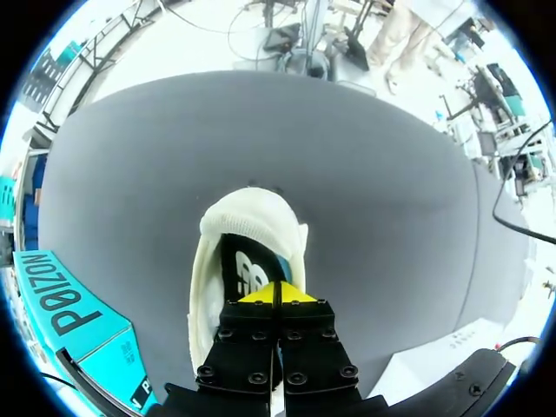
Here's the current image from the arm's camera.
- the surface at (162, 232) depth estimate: 18.7 centimetres.
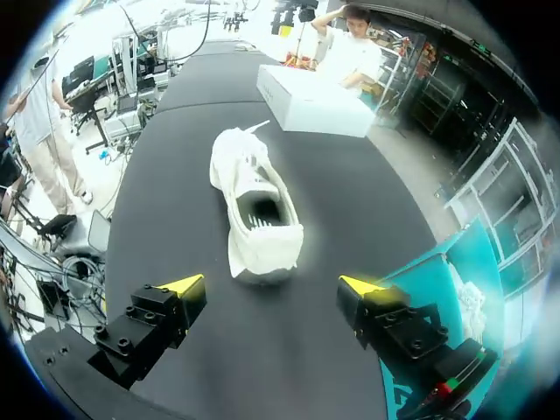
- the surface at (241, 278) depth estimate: 24.0 centimetres.
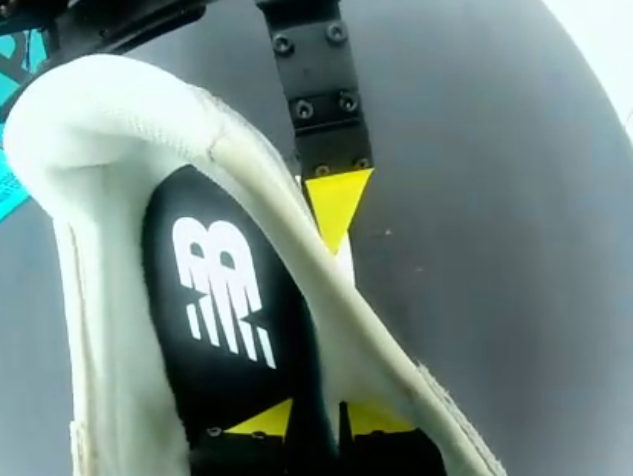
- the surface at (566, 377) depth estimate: 12.1 centimetres.
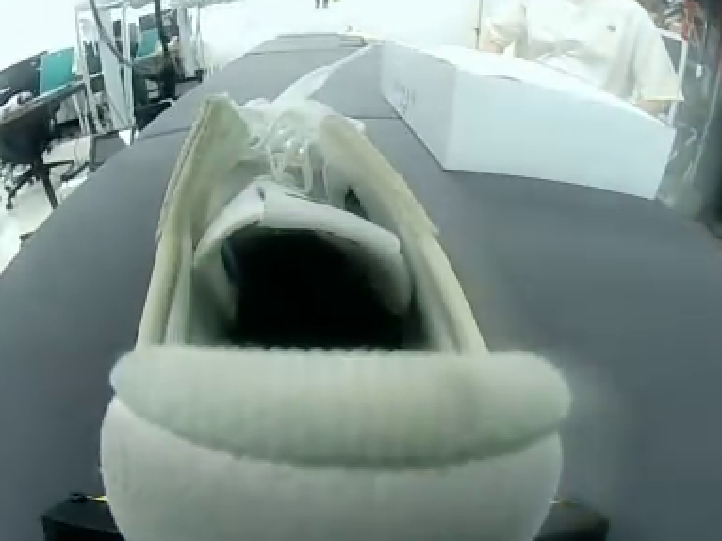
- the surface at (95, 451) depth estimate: 12.7 centimetres.
